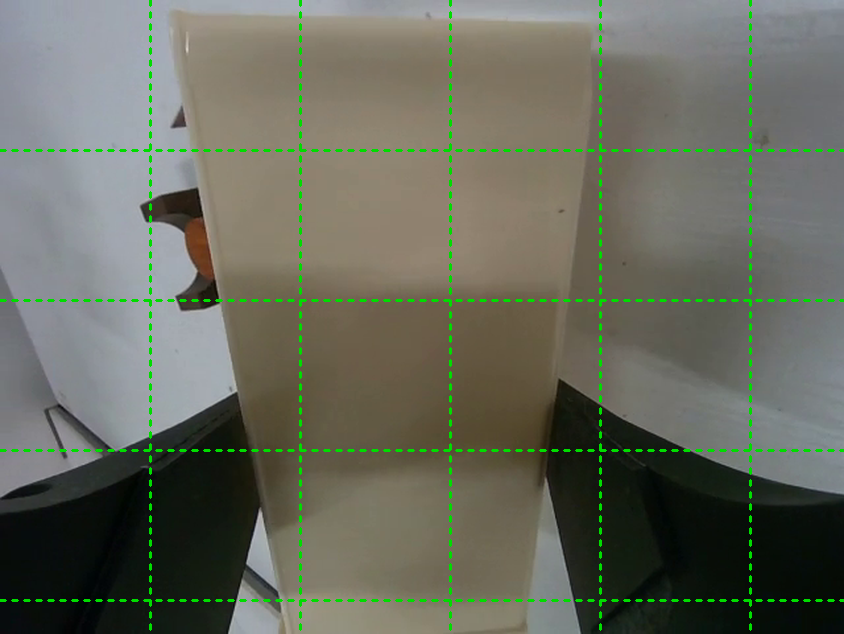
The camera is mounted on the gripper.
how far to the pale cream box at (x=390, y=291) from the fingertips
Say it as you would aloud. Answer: Five centimetres
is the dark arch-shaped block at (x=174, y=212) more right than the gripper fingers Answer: No
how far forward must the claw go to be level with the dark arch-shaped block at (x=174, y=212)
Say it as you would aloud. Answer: Thirteen centimetres
